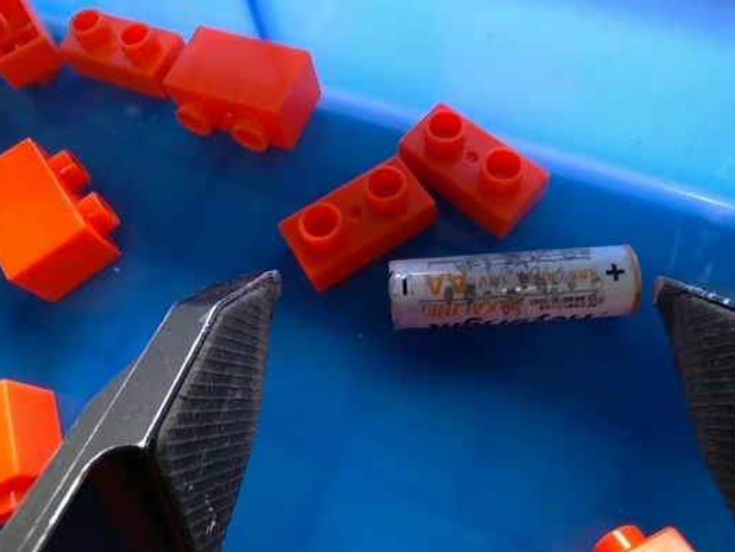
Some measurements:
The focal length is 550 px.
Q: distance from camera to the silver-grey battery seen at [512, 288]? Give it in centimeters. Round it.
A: Around 11 centimeters.
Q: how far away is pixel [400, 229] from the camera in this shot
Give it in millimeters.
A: Around 124 millimeters.
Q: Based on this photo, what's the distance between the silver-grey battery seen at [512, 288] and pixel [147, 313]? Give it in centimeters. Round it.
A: Around 8 centimeters.
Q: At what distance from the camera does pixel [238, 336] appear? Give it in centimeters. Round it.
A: Around 8 centimeters.
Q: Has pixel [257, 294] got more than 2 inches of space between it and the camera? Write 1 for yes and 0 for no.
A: 1
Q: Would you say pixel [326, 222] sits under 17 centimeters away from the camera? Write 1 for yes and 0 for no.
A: 1
